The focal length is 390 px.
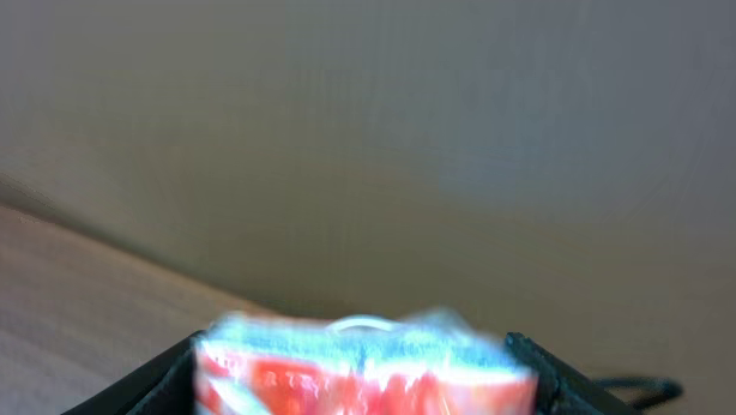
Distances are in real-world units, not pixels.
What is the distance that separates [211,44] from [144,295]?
201mm

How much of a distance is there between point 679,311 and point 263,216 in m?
0.242

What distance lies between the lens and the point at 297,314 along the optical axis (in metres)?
0.297

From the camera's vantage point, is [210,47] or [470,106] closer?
[470,106]

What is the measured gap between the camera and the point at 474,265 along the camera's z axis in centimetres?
22.2

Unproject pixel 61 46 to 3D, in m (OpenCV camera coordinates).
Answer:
(-0.229, -0.121, 0.282)

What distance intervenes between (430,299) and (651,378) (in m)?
0.122

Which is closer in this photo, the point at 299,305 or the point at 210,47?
the point at 210,47

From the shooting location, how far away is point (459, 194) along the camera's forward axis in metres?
0.208

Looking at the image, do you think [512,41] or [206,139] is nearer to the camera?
[512,41]

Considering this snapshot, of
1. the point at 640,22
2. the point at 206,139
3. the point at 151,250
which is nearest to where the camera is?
the point at 640,22

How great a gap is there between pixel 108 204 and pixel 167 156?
0.106m

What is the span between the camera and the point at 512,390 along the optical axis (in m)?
0.067

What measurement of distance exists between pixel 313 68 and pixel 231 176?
102mm

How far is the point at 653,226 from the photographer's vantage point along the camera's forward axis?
178 millimetres

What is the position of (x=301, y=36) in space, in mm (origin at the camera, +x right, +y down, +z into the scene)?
(-36, -91, 206)

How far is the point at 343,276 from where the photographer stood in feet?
0.868

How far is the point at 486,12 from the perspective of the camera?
16.9cm

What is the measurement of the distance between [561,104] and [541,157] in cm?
2.5

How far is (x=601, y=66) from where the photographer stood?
161 mm

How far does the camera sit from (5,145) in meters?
0.369

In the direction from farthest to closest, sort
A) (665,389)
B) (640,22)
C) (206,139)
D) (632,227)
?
(206,139) → (665,389) → (632,227) → (640,22)

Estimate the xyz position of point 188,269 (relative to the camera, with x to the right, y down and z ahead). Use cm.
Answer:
(-15.4, 5.3, 33.0)
